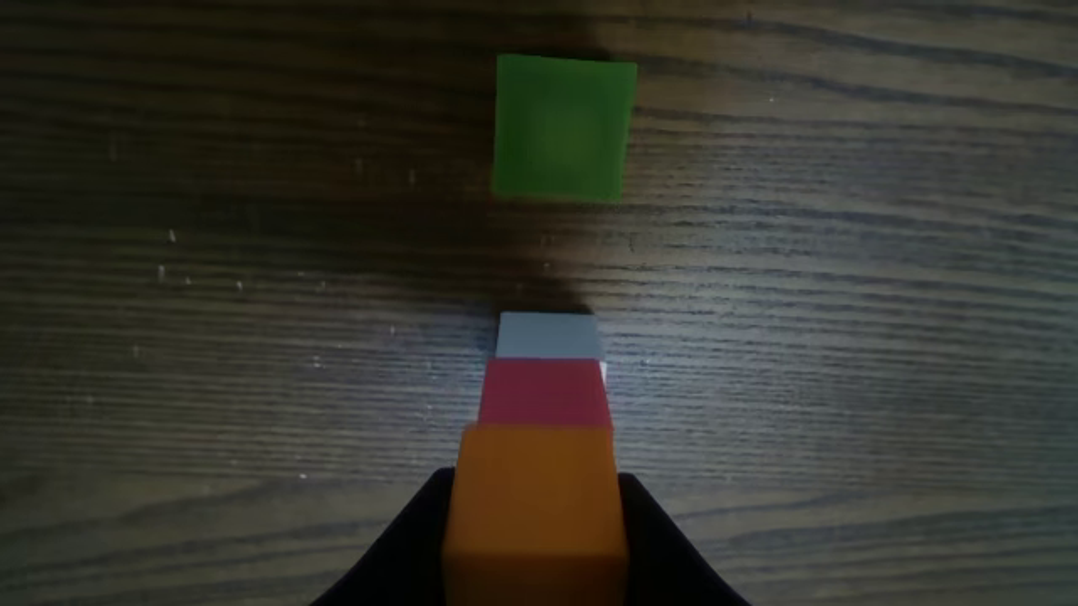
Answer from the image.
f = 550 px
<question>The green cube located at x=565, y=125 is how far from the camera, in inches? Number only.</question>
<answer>4</answer>
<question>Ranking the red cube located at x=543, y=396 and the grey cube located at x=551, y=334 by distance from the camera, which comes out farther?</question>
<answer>grey cube</answer>
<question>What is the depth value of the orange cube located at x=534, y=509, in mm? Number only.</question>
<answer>79</answer>
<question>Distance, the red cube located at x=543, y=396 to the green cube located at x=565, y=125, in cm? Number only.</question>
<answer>5</answer>
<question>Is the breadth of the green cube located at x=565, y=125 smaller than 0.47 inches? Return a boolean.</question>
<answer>False</answer>
